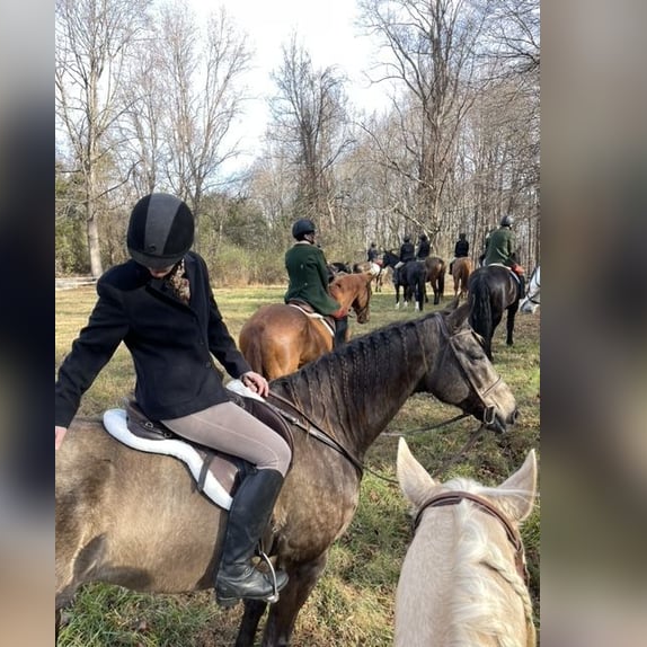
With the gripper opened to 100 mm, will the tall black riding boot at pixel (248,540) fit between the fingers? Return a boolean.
False
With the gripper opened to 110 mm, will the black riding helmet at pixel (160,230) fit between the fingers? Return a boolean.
False
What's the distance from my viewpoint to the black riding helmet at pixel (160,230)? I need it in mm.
1955 mm.
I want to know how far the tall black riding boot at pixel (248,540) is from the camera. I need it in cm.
224.1 cm.
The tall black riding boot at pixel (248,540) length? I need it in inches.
18.7 in.
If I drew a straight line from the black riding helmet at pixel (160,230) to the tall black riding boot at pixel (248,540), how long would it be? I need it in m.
1.107 m.
